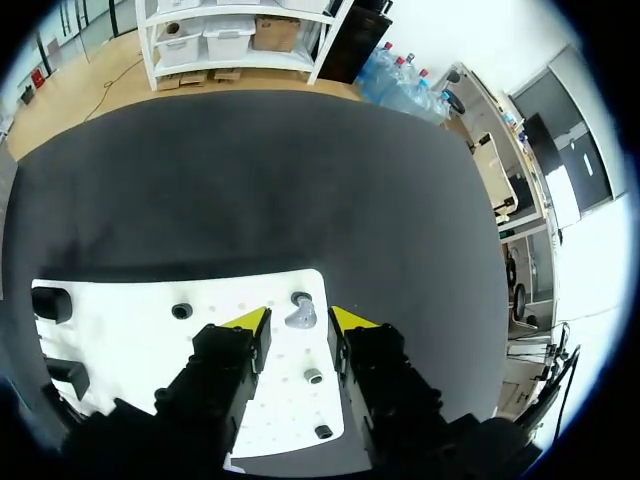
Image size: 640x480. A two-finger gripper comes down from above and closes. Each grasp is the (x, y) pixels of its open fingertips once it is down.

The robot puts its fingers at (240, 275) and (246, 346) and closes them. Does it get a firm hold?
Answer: No

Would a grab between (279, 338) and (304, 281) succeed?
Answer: Yes

